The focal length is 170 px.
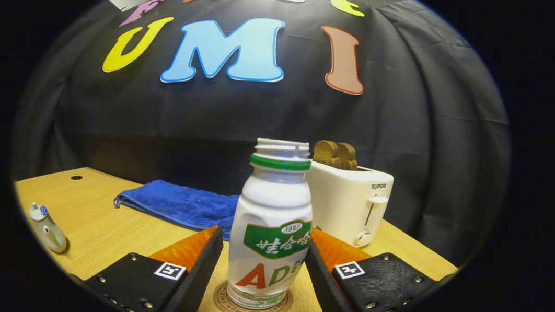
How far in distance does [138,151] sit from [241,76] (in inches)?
15.17

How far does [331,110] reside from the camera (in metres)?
0.425

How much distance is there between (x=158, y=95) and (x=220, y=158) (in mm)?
273

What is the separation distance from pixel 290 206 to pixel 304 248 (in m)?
0.045

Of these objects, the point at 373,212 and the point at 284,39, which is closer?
the point at 373,212

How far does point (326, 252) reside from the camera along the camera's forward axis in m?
0.095

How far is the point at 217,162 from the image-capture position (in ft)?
1.326

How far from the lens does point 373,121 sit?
45.0cm

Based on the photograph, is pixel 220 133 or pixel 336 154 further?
pixel 220 133

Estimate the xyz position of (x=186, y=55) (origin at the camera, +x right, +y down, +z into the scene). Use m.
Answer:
(-0.244, -0.324, 0.335)

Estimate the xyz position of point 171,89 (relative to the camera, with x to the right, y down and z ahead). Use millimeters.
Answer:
(-277, -204, 347)

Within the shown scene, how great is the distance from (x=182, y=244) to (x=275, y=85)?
0.408 meters

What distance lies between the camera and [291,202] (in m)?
0.088

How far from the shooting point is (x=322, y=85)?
0.409 metres

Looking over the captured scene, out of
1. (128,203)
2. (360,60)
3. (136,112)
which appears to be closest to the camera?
(128,203)

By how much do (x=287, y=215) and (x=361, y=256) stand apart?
2.59 inches

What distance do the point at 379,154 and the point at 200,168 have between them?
529 mm

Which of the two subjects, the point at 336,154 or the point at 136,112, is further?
the point at 136,112

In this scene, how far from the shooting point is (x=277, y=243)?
85mm

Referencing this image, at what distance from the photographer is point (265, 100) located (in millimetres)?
389

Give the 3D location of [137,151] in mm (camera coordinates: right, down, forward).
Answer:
(-409, -16, 365)

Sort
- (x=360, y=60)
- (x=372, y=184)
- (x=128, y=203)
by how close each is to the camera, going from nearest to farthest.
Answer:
(x=372, y=184)
(x=128, y=203)
(x=360, y=60)

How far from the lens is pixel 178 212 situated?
28.1 centimetres
